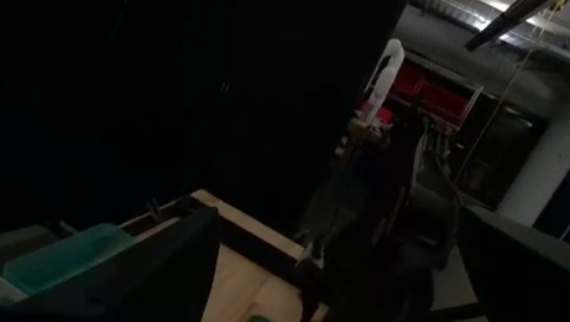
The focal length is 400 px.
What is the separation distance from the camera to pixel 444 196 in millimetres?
478

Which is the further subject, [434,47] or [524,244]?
[434,47]

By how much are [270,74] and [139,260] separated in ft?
5.310

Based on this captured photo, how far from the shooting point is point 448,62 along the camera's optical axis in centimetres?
467.8

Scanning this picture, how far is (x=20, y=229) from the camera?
1897 millimetres

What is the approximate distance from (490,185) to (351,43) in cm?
381.1

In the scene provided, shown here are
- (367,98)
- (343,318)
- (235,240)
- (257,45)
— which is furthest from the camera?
(367,98)

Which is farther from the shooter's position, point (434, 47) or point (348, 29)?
point (434, 47)

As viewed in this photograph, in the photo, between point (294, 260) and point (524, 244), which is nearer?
point (524, 244)

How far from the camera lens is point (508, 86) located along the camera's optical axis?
14.706ft

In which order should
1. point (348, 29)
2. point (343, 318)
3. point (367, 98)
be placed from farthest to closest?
point (367, 98) → point (348, 29) → point (343, 318)

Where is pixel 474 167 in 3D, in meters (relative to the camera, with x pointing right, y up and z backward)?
(2.228, -0.080, -4.594)

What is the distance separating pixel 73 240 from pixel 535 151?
4949 millimetres

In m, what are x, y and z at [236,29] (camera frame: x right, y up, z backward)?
(-0.201, 0.554, -1.688)

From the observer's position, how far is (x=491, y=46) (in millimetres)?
4507

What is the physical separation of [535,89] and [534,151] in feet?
2.320

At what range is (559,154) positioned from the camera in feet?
14.079

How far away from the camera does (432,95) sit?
414.3 cm

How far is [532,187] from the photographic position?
440.4 centimetres

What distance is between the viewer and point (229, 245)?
870 mm

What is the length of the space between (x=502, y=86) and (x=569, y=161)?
1109 mm

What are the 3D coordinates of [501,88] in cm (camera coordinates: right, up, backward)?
(252.6, 84.4, -451.9)

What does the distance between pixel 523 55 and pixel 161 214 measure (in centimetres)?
479.1
